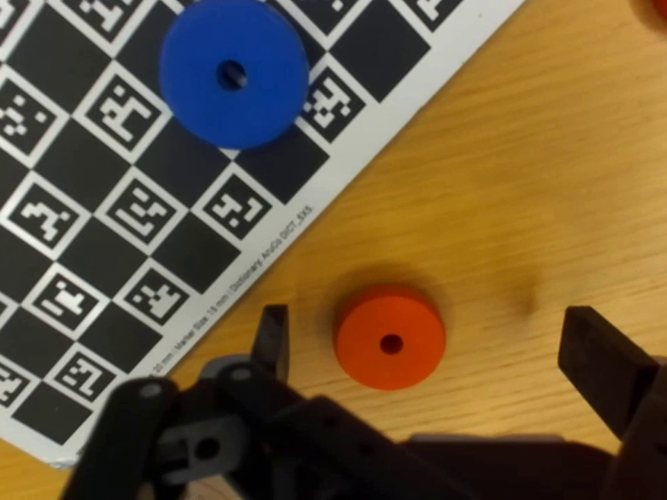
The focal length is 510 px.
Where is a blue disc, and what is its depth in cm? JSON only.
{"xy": [203, 90], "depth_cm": 12.9}
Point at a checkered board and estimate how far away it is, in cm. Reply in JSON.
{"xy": [363, 152], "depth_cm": 14.8}
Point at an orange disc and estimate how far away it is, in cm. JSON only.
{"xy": [390, 338], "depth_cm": 17.2}
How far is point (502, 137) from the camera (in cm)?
15.4
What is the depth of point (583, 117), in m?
0.152
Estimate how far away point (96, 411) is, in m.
0.177
